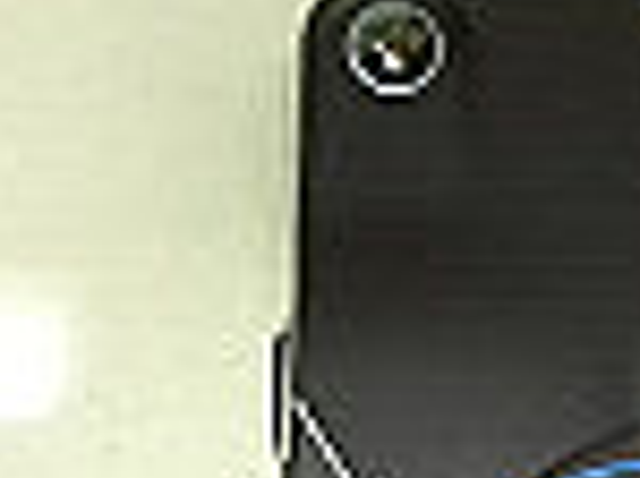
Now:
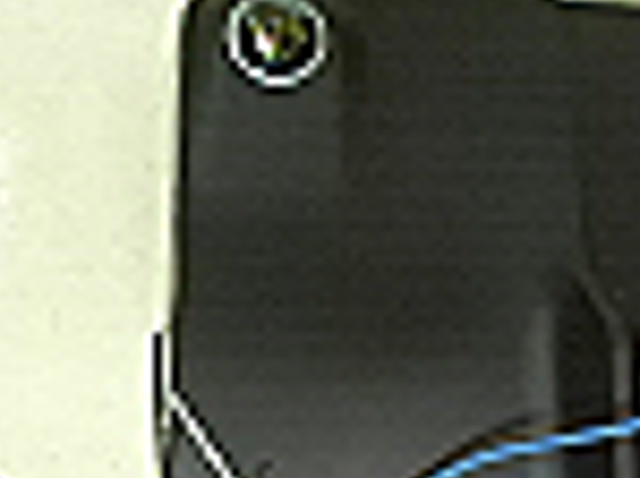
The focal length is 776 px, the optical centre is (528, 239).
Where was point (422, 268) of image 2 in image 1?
[533, 279]
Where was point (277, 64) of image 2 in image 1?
[396, 73]
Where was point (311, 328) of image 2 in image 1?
[424, 337]
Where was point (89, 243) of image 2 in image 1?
[210, 235]
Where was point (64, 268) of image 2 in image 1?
[187, 259]
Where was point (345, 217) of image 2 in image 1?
[458, 227]
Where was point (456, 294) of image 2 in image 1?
[566, 306]
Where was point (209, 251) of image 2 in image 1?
[328, 259]
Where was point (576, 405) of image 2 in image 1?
out of view
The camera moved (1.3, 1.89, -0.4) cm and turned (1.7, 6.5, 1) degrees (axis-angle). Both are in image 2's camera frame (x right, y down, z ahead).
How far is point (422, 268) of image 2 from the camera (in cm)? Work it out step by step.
Same point in image 1: (533, 279)
Lens distortion: small
With the camera's turn undone = (533, 279) rotated by (-1.7, -6.5, -1) degrees = (445, 303)
Disparity in y = 303 - 268 = 35 px
Pixels from centre = 303 - 239 = 64 px
Depth = (focal length · move down - pixels from centre · move ahead) / disparity = (776 · 1.89 - 64 · (-0.4)) / 35 = (1466.64 - (-25.6)) / 35 = 1492.24 / 35 = 42.6 cm
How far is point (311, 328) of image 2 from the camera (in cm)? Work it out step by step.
Same point in image 1: (424, 337)
Lens distortion: small
With the camera's turn undone = (424, 337) rotated by (-1.7, -6.5, -1) degrees = (334, 366)
Disparity in y = 366 - 328 = 38 px
Pixels from centre = 366 - 239 = 127 px
Depth = (focal length · move down - pixels from centre · move ahead) / disparity = (776 · 1.89 - 127 · (-0.4)) / 38 = (1466.64 - (-50.8)) / 38 = 1517.44 / 38 = 39.9 cm
